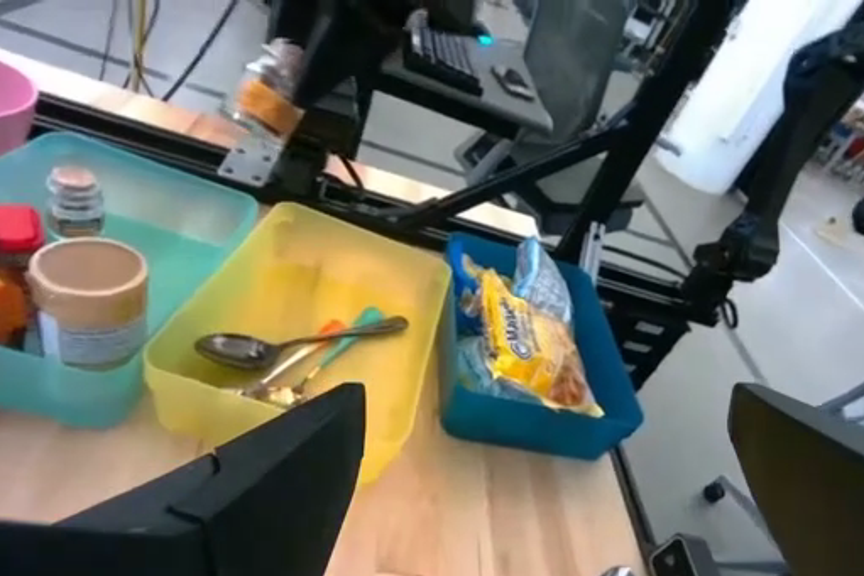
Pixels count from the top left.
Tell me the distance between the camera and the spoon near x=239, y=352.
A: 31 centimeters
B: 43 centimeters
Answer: B
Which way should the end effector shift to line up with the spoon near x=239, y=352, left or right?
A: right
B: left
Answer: B
